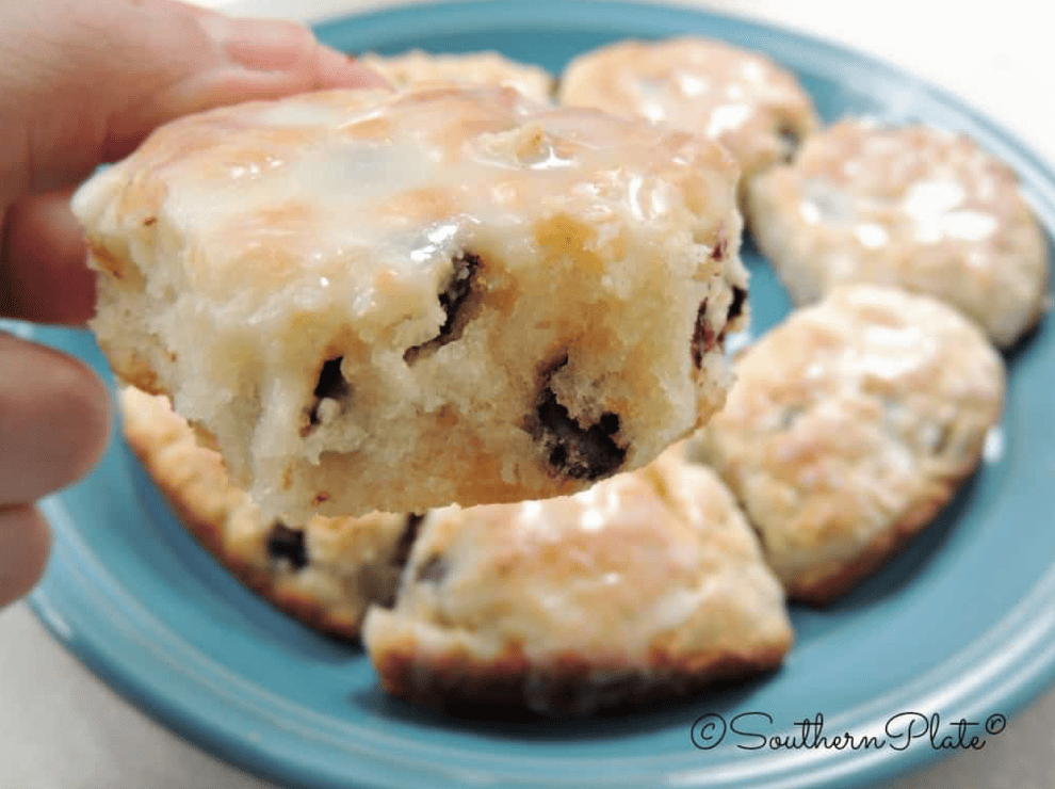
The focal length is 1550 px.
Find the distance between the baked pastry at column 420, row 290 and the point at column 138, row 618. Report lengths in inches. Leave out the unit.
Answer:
3.4
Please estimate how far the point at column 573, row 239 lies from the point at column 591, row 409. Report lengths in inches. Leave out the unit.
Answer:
0.7
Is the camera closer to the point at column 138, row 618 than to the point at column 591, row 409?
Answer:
No.
